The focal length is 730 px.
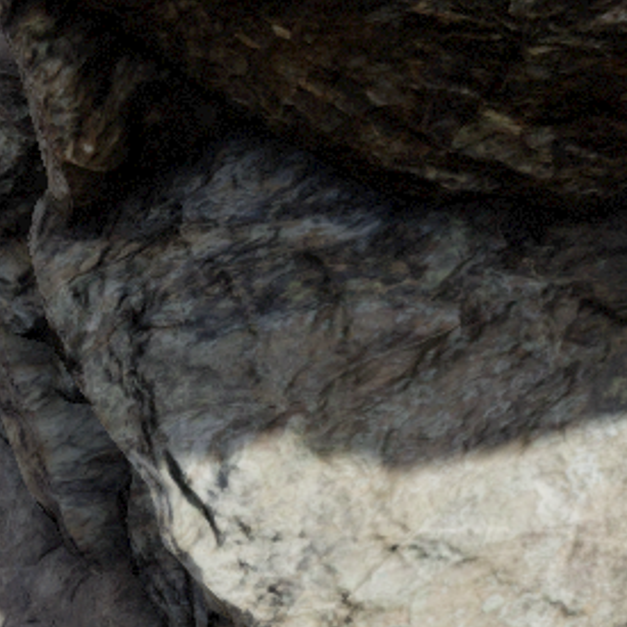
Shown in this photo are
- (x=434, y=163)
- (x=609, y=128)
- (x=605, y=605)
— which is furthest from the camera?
(x=605, y=605)

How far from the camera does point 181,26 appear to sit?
286 centimetres

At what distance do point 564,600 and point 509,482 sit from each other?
0.46 meters

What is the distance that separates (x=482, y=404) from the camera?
3.02 m

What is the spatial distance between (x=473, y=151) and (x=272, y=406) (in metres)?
1.32

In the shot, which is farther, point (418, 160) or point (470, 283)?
point (470, 283)

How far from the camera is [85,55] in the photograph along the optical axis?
10.7 ft

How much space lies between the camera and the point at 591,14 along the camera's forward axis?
1912 mm

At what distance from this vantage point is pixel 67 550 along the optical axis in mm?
5958

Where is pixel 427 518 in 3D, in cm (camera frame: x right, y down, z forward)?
(43, 79, 297)

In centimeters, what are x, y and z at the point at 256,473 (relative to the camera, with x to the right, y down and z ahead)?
(-25, 66, 312)

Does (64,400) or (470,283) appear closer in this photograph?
(470,283)

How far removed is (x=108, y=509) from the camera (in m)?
5.74

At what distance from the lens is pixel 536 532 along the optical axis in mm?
2958

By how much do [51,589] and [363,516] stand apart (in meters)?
4.06

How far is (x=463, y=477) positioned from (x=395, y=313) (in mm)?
694

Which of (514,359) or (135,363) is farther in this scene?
(135,363)

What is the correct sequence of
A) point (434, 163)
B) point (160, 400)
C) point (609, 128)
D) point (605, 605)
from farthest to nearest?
point (160, 400), point (605, 605), point (434, 163), point (609, 128)

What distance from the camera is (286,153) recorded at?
3.38 meters

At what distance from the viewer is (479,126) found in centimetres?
249

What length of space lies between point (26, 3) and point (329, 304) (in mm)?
1939

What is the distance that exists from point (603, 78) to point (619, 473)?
5.15 ft

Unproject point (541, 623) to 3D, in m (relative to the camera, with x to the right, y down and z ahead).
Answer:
(0.84, 1.15, 2.94)
